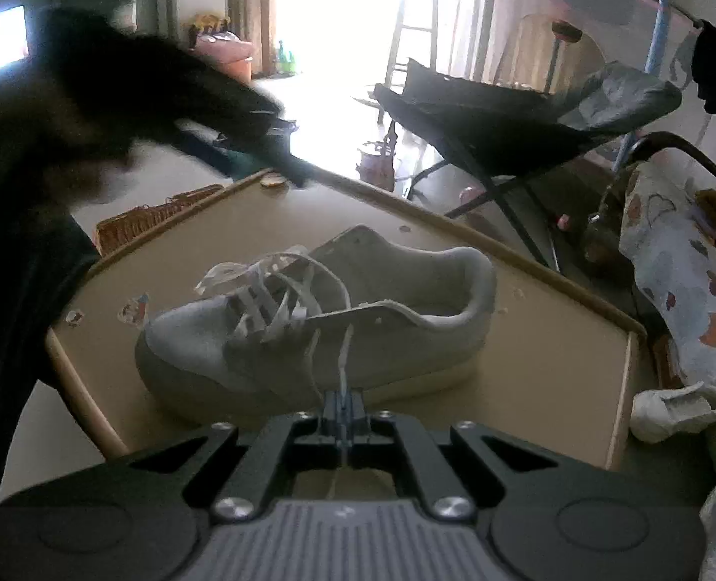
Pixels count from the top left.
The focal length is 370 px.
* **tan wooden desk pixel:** x=548, y=374
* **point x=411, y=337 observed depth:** 6.7 inches
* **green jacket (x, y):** Can't see any green jacket
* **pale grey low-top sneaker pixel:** x=318, y=319
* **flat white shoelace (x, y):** x=346, y=341
